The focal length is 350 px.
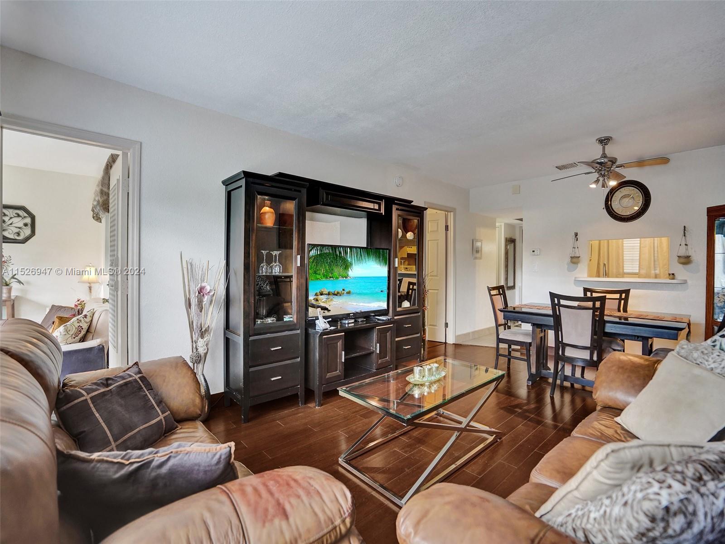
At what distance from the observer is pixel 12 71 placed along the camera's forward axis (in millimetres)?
2285

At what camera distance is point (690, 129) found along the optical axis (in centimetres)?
361

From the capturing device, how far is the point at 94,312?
335 cm

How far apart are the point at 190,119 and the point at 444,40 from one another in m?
2.20

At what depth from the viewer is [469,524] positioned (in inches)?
34.3

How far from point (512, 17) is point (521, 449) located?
2734 millimetres

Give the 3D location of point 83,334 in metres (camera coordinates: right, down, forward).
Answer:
(-2.60, 0.59, 3.23)

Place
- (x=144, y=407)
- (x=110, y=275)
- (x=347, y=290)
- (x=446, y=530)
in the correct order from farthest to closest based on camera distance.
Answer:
(x=347, y=290) > (x=110, y=275) > (x=144, y=407) > (x=446, y=530)

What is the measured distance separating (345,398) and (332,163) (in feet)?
8.69

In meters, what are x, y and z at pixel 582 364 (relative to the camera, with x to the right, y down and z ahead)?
(2.11, 0.89, 3.33)

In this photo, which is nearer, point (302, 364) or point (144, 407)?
point (144, 407)

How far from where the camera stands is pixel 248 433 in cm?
262

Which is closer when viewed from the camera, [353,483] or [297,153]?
[353,483]

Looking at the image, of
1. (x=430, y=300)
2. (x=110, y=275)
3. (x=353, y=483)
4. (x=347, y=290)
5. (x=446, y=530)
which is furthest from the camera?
(x=430, y=300)

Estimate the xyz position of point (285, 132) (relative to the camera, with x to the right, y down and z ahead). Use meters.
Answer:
(-0.82, -1.48, 3.68)

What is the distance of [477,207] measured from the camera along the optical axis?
620 centimetres

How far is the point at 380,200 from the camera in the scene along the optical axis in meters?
3.96

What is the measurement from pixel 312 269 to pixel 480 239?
13.2 ft

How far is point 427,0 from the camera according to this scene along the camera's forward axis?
6.15ft

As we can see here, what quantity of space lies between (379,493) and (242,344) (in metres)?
1.58

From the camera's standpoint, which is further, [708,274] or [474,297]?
[474,297]

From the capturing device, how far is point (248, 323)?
2896 mm

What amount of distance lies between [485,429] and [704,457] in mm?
1831
